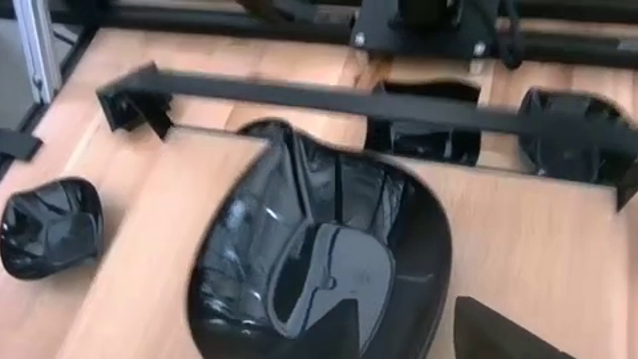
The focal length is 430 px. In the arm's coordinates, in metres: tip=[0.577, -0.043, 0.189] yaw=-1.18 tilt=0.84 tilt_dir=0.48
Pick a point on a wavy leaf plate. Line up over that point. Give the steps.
Wavy leaf plate: at (320, 267)
Spot straight below the gripper: (411, 335)
Error right in the picture: about -0.031 m
Error up in the picture: about 0.026 m
Picture right, in the arm's axes = (cos(yaw), sin(yaw)) = (cos(-1.18), sin(-1.18)) = (0.381, -0.925)
Picture up, in the arm's axes = (-sin(yaw), cos(yaw)) = (0.925, 0.381)
Move = error right * picture right + error up * picture up = -0.031 * (0.381, -0.925) + 0.026 * (0.925, 0.381) = (0.012, 0.039) m
New position = tip + move = (0.577, -0.043) + (0.012, 0.039) = (0.589, -0.004) m
Length of the move = sqrt(0.012^2 + 0.039^2) = 0.041 m
Lined up before the move (within 0.02 m)? 0.041 >= 0.02, so no
